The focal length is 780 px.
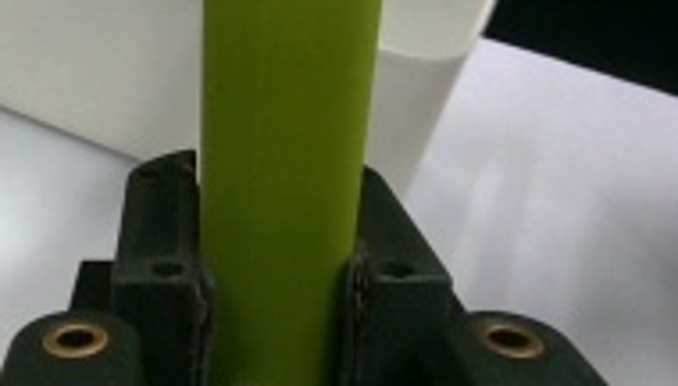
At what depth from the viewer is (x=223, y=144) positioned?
7.9cm

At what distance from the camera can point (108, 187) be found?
0.329 m

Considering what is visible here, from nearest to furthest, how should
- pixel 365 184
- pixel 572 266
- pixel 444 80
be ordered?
pixel 365 184
pixel 444 80
pixel 572 266

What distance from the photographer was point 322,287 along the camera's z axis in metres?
0.085

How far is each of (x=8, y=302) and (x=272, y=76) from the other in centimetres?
22.9

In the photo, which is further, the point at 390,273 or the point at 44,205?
the point at 44,205

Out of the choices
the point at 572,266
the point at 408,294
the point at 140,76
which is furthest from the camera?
the point at 572,266

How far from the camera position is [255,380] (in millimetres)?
88

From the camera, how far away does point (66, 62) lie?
0.319 m

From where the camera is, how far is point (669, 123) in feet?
1.575

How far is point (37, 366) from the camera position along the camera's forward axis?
2.57 inches

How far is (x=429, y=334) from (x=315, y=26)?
0.109 feet

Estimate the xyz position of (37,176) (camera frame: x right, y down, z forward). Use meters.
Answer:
(-0.132, -0.007, 0.323)

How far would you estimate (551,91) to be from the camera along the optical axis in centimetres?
48.0

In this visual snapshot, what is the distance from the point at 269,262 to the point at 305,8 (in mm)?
27

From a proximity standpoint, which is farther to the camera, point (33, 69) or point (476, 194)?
point (476, 194)

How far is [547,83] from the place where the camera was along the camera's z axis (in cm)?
48.5

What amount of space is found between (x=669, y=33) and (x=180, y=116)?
72.4 cm

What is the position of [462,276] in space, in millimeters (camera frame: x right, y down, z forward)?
(48, 35, 336)

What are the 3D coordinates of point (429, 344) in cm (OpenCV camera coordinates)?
(0.9, 1.5, 8.2)

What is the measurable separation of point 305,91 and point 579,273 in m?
0.300

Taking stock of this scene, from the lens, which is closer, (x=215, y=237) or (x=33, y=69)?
(x=215, y=237)
